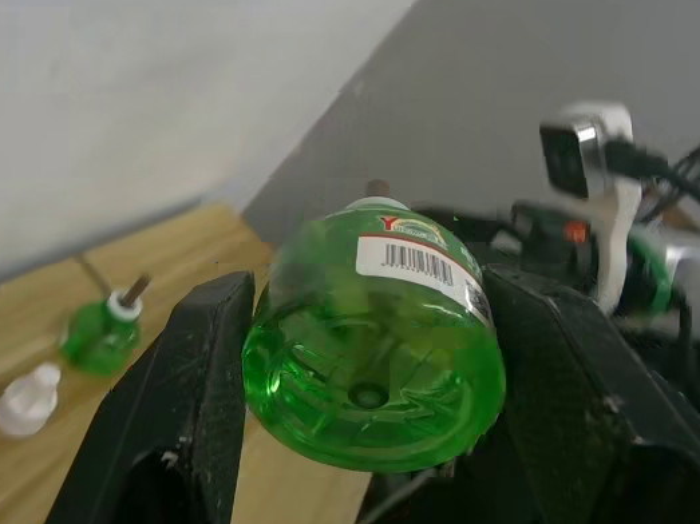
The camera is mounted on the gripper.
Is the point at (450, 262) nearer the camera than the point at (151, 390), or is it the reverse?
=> the point at (151, 390)
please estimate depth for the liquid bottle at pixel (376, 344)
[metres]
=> 0.084 metres
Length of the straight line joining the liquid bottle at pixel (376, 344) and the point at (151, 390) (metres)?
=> 0.035 metres
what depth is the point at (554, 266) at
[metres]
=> 0.266 metres
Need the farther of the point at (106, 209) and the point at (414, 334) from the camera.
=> the point at (106, 209)
